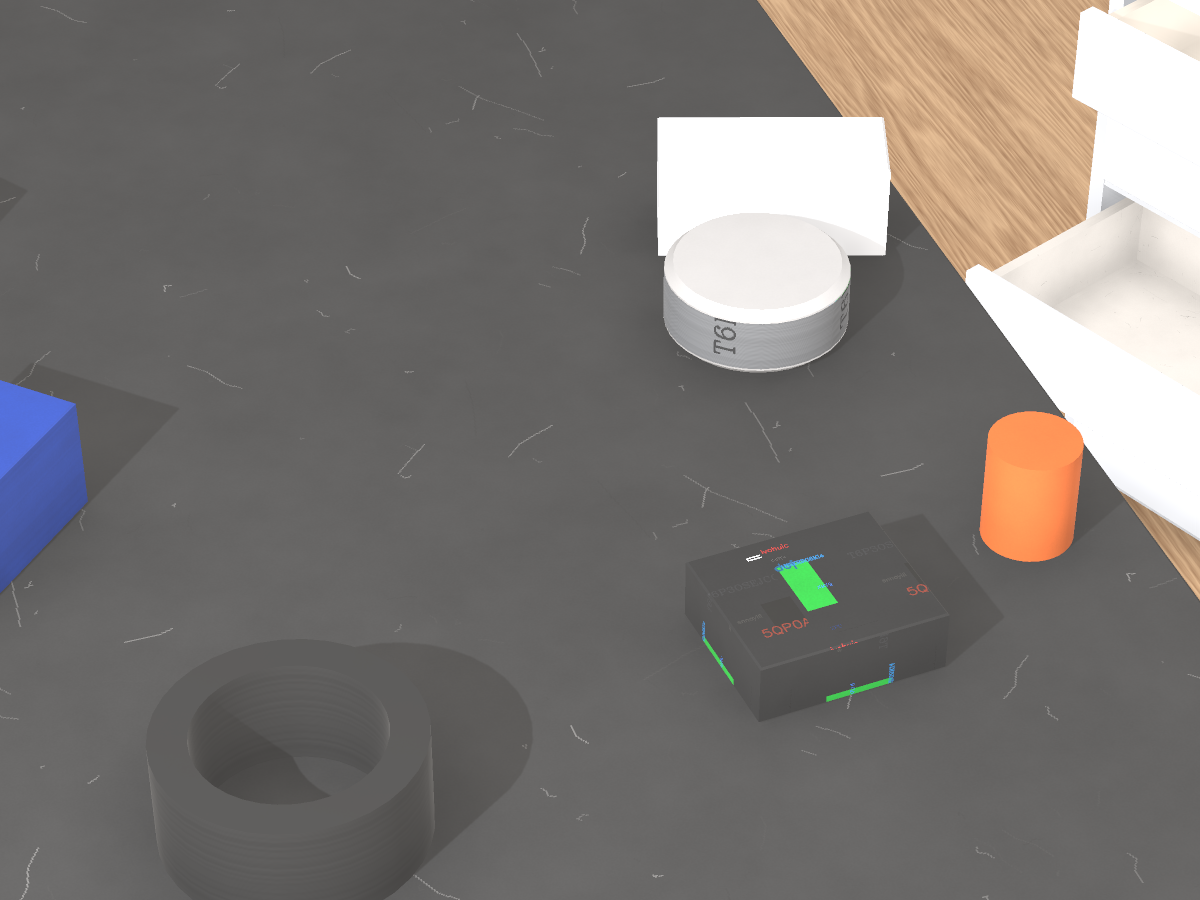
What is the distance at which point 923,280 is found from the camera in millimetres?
1560

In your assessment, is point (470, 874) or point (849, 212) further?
point (849, 212)

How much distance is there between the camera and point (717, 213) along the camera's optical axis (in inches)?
61.38

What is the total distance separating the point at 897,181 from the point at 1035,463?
1.449m

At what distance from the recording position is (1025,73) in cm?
293.5

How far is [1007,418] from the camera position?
1396 millimetres

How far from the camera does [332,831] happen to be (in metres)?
1.210

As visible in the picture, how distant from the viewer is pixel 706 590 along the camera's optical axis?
4.401ft

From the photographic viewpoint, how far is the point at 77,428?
1.405m

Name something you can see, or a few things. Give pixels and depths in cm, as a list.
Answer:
- block [776, 175]: 154.6 cm
- cylinder [1031, 486]: 137.5 cm

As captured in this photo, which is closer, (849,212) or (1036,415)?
(1036,415)

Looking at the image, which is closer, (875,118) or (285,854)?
(285,854)

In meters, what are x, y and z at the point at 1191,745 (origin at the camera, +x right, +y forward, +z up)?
(0.233, 1.312, -0.116)

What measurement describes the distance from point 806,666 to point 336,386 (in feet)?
0.963

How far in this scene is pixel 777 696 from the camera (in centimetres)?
131.7

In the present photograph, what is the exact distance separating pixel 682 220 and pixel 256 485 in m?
0.255

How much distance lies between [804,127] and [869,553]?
290 mm

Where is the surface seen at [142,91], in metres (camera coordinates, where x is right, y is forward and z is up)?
(-0.232, 1.690, 0.182)
